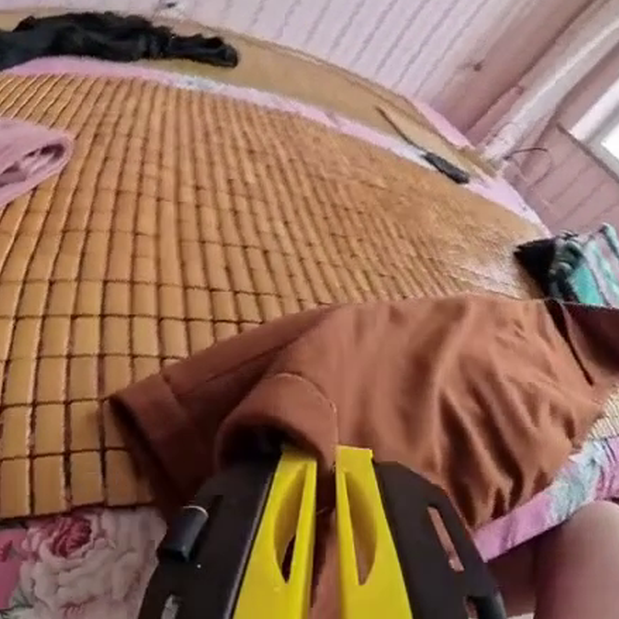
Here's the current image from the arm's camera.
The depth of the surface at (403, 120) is 137.5 centimetres.
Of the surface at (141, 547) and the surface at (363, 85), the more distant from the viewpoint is the surface at (363, 85).
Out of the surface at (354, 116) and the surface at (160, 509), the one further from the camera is the surface at (354, 116).
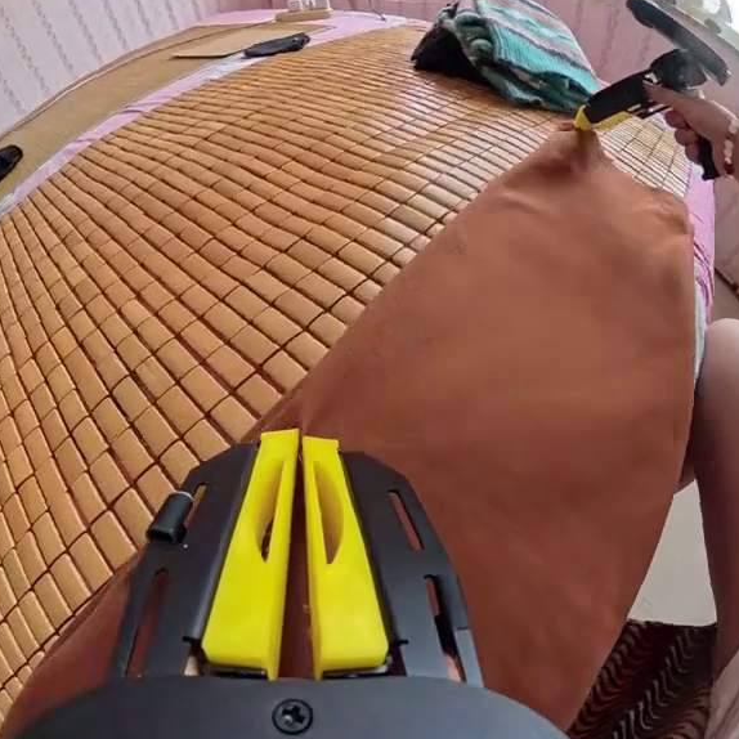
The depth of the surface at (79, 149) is 48.1 centimetres.
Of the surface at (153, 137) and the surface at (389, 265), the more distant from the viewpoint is the surface at (153, 137).
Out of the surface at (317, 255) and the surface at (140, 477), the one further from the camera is the surface at (317, 255).
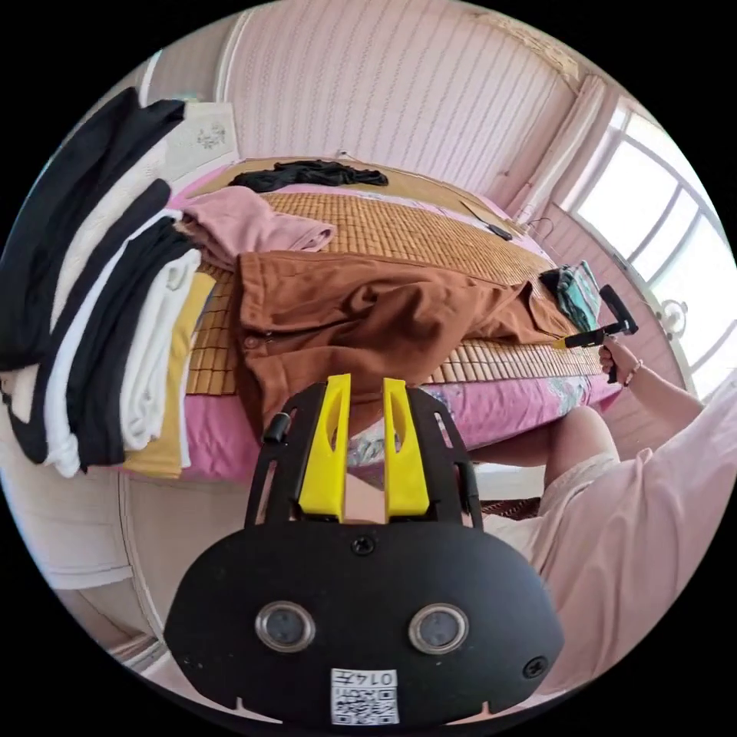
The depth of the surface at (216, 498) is 56.3 centimetres.
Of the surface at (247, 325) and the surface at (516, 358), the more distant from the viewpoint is the surface at (516, 358).
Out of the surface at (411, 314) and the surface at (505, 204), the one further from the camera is the surface at (505, 204).
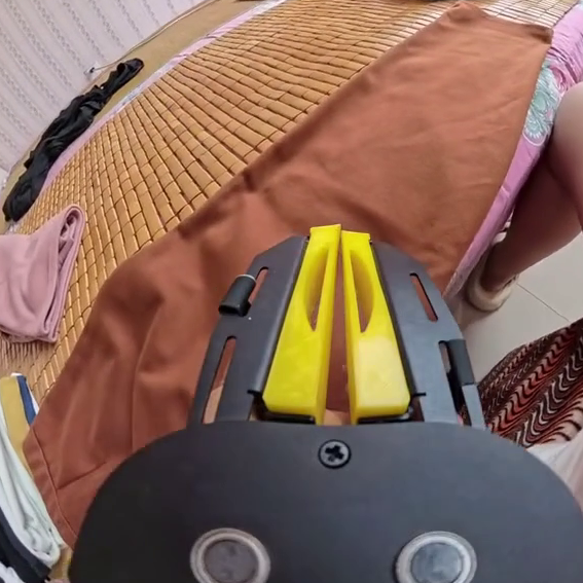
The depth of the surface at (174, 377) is 26.4 centimetres.
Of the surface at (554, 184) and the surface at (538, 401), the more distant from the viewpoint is the surface at (554, 184).
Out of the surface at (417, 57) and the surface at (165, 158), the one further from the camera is the surface at (165, 158).
